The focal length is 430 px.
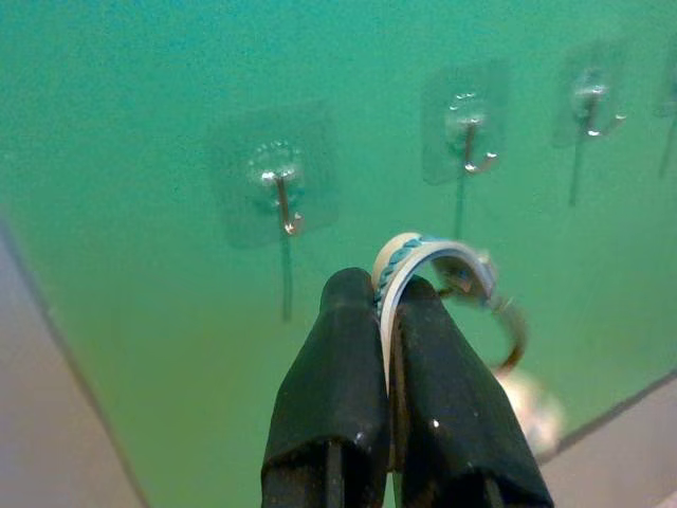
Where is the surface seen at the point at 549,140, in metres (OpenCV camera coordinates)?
(0.114, -0.063, 0.237)

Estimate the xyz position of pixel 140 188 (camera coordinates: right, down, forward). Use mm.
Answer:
(-73, -24, 155)

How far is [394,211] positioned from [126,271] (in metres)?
0.120

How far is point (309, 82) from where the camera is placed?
0.548 ft

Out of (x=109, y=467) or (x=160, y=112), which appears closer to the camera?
(x=160, y=112)

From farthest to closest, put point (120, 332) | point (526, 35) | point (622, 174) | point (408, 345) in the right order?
point (622, 174), point (526, 35), point (120, 332), point (408, 345)

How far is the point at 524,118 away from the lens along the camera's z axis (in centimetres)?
22.2

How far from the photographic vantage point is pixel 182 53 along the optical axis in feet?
0.474

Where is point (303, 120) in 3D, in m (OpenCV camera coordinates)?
(-0.016, -0.054, 0.172)

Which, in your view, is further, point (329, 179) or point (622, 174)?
point (622, 174)

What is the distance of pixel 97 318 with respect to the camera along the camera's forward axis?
6.54 inches

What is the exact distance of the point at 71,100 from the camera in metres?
0.136

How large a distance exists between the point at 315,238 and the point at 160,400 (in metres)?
0.101

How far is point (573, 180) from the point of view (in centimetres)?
26.1

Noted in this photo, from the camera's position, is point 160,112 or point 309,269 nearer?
point 160,112

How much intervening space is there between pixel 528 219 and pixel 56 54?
23.7 centimetres

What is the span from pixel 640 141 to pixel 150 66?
289 millimetres

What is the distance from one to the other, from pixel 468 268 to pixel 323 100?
0.111 metres

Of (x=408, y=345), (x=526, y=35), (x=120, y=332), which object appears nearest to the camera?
(x=408, y=345)

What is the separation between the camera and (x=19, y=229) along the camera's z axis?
0.472 feet

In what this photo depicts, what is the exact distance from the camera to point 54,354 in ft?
0.551

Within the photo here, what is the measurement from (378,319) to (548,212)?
0.733 ft

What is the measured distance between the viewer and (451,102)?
0.199 metres
